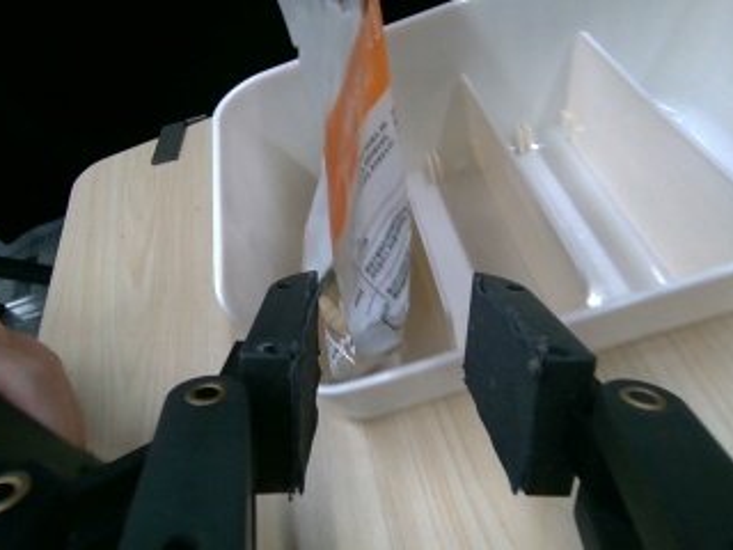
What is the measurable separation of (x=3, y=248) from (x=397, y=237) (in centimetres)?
145.3

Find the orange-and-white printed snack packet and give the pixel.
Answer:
(365, 193)

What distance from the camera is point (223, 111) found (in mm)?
218

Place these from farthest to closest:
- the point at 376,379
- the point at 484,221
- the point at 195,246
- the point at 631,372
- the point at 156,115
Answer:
1. the point at 156,115
2. the point at 195,246
3. the point at 484,221
4. the point at 631,372
5. the point at 376,379

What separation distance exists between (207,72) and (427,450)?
897 millimetres

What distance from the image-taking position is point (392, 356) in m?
0.18

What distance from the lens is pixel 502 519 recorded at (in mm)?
185

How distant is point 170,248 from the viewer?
316 mm

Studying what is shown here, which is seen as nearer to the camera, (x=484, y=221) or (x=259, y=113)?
(x=259, y=113)

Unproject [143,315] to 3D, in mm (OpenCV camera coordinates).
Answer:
(-132, 24, 289)

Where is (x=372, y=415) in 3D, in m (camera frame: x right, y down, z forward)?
(0.002, 0.061, 0.214)

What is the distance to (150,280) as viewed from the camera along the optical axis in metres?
0.30

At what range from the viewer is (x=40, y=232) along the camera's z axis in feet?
4.32

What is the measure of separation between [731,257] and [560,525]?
11.4cm

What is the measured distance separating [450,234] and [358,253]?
0.10 meters

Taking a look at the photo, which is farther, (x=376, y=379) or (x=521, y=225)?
(x=521, y=225)

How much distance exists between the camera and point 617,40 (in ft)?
0.82

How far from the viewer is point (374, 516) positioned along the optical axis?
197 millimetres

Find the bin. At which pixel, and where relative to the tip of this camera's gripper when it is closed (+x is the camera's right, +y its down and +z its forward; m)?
[665,289], offset (0.093, -0.002, 0.052)
